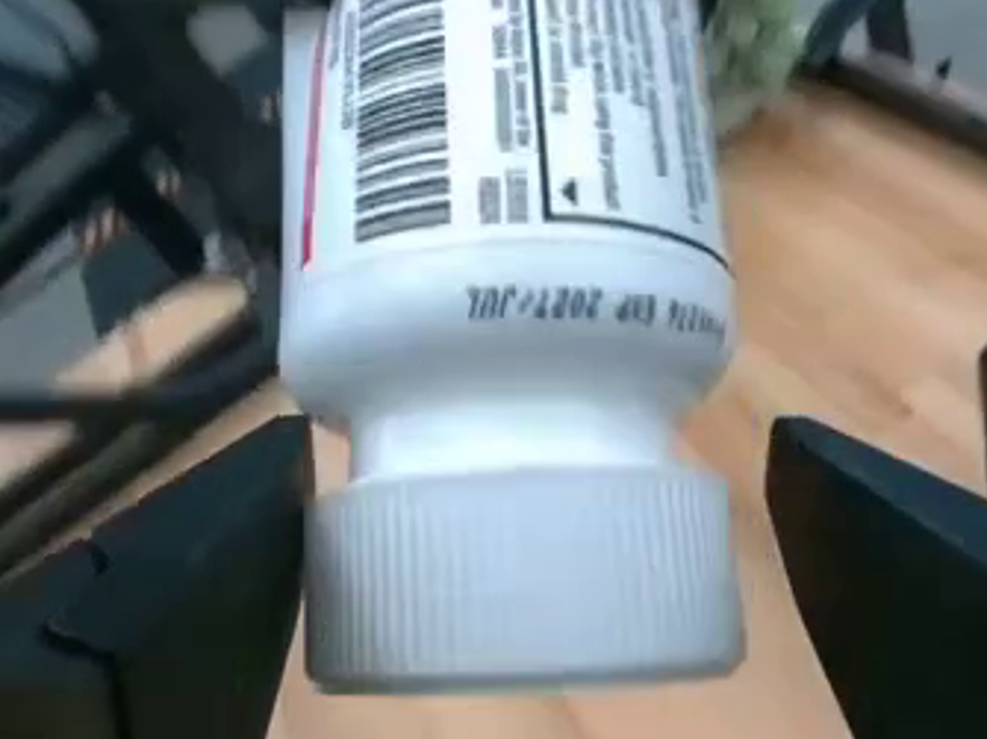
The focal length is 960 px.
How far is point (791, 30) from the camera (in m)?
0.613
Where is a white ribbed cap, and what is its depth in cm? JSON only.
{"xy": [505, 578], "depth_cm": 8.2}
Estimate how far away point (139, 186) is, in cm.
100.7
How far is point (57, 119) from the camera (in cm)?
103.2
